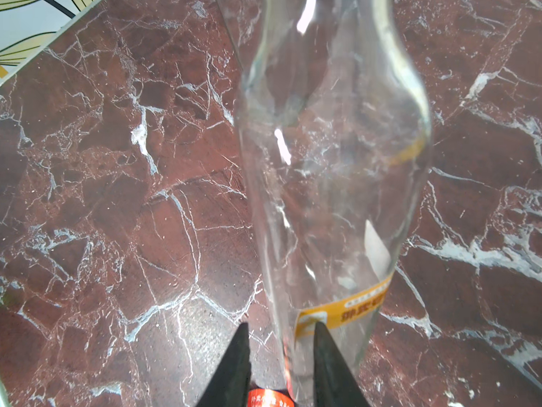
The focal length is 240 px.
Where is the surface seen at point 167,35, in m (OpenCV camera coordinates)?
(-0.139, -0.213, 0.327)

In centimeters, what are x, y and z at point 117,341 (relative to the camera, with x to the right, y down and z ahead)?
(-14.9, 12.6, 24.6)

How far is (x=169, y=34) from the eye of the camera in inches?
12.83

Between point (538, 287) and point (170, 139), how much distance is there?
1.243ft

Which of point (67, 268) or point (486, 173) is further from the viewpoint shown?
point (67, 268)

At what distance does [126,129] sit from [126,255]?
5.63 inches

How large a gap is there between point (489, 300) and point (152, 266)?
1.026 feet

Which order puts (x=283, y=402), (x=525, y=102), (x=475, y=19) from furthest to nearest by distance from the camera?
1. (x=475, y=19)
2. (x=525, y=102)
3. (x=283, y=402)

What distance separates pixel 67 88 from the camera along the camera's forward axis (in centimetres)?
33.4

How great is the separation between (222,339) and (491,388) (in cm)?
22.2

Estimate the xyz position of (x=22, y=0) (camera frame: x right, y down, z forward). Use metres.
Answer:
(-0.380, -0.291, 0.375)

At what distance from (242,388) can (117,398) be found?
237mm

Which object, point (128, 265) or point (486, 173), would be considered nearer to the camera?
point (486, 173)

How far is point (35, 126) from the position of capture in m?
0.328

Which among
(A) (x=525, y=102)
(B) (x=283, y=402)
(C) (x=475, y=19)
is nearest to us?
(B) (x=283, y=402)

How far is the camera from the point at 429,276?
0.212m

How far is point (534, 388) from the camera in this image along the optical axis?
18.3 centimetres

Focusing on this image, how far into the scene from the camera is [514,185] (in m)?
0.215

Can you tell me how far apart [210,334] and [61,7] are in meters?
0.538

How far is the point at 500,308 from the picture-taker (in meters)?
0.198

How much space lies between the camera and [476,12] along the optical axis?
259 mm

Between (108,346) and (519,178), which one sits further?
(108,346)

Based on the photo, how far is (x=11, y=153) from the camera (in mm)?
324
